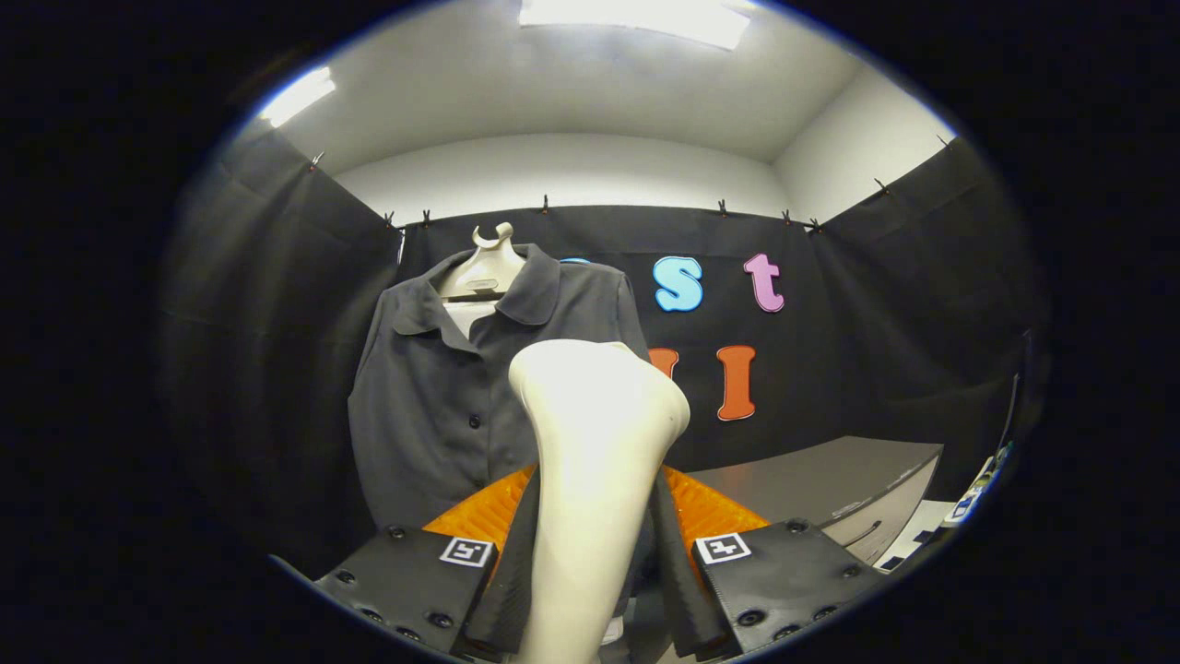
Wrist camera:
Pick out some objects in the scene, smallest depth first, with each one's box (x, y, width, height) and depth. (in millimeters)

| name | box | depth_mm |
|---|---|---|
| dark gray shirt | [348, 244, 301, 284] | 364 |
| orange letter | [649, 348, 29, 30] | 1112 |
| orange letter | [716, 346, 40, 75] | 1130 |
| blue letter | [653, 256, 50, 55] | 1171 |
| pink letter | [743, 253, 42, 60] | 1194 |

